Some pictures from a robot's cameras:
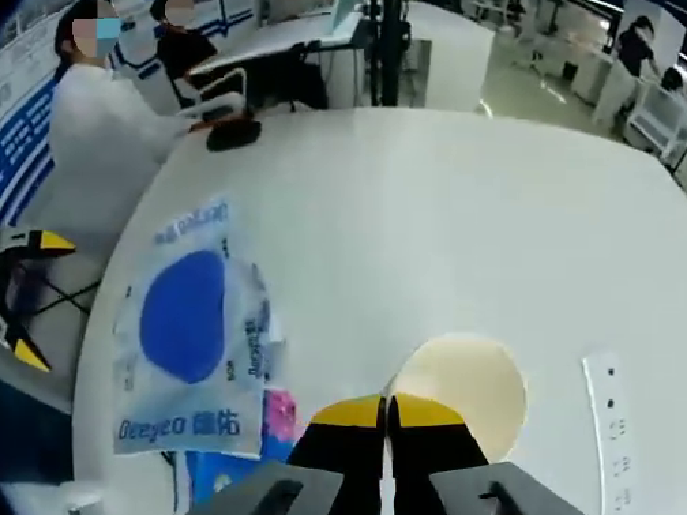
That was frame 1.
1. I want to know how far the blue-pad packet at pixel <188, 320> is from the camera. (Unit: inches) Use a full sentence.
The blue-pad packet at pixel <188, 320> appears at a camera distance of 7.0 inches.
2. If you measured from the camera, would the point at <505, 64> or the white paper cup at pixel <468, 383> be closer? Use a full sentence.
Between the white paper cup at pixel <468, 383> and the point at <505, 64>, the nearer to the camera turns out to be the white paper cup at pixel <468, 383>.
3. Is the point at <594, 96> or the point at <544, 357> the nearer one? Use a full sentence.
From the camera's viewpoint, the closer of the point at <594, 96> and the point at <544, 357> is the point at <544, 357>.
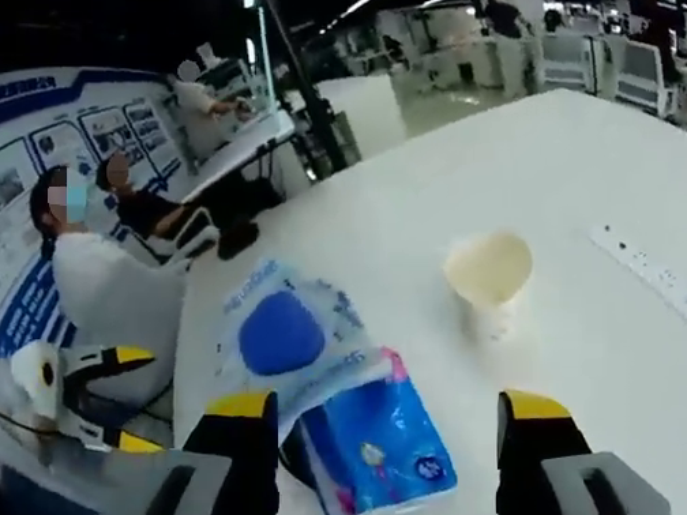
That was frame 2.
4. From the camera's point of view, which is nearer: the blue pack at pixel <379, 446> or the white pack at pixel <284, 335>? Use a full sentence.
Of the blue pack at pixel <379, 446> and the white pack at pixel <284, 335>, the lower depth value goes to the blue pack.
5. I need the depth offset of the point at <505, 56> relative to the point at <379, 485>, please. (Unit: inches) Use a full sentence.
The extra depth of the point at <505, 56> over the point at <379, 485> is 85.7 inches.
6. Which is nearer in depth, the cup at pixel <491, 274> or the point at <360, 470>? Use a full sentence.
Between the point at <360, 470> and the cup at pixel <491, 274>, the nearer to the camera turns out to be the point at <360, 470>.
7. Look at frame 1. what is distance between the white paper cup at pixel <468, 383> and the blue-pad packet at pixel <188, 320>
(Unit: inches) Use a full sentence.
The 3D distance between the white paper cup at pixel <468, 383> and the blue-pad packet at pixel <188, 320> comes to 7.0 inches.
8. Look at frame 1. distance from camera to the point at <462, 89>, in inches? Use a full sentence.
Seen from the camera, the point at <462, 89> lies at a depth of 60.8 inches.
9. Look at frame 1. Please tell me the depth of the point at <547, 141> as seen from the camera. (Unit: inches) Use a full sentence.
The point at <547, 141> sits 15.7 inches from the camera.
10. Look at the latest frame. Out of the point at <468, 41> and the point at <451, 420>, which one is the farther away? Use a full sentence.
When the point at <468, 41> and the point at <451, 420> are compared by camera distance, the farther is the point at <468, 41>.
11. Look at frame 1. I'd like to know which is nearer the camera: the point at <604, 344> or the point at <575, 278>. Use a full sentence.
Of the point at <604, 344> and the point at <575, 278>, the one in front from the camera's view is the point at <604, 344>.
